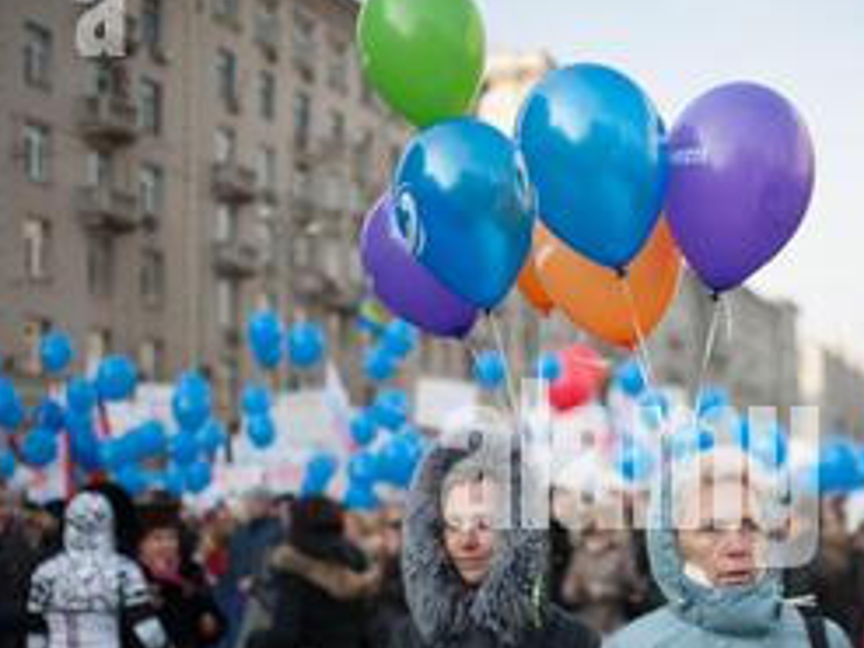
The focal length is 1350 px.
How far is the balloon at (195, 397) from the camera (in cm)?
851.6
